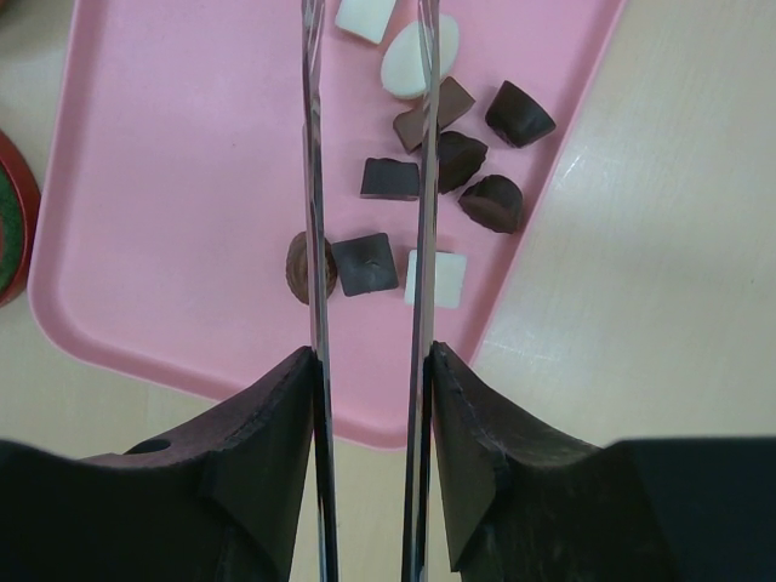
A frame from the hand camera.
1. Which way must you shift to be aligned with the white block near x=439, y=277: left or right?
right
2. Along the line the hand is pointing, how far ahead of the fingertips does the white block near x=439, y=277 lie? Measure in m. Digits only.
0.07
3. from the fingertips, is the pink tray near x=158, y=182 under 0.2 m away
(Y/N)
Y
